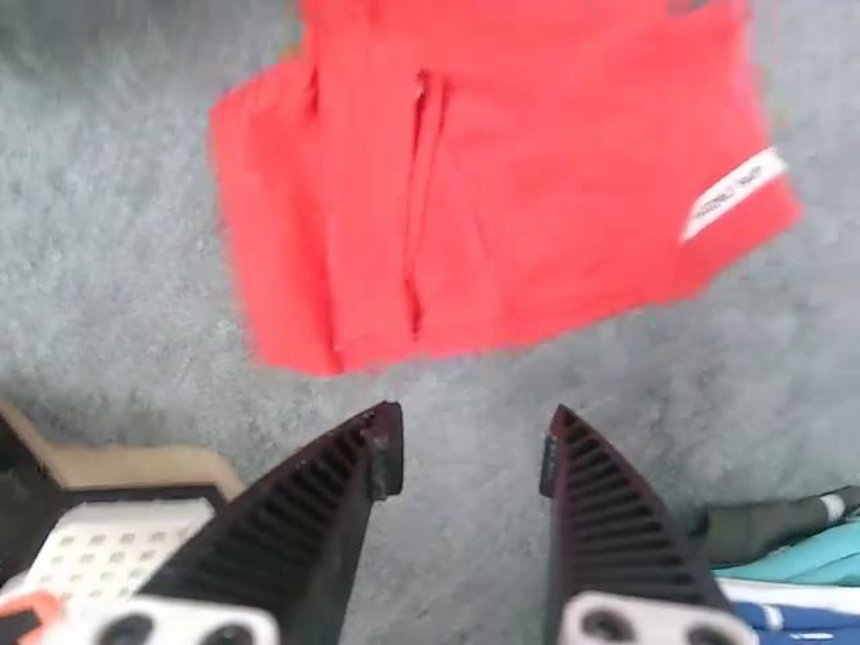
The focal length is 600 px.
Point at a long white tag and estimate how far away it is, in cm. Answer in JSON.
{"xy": [733, 195], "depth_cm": 22.0}
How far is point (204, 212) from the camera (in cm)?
22.7
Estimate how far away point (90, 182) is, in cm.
21.8
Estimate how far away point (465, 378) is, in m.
0.259
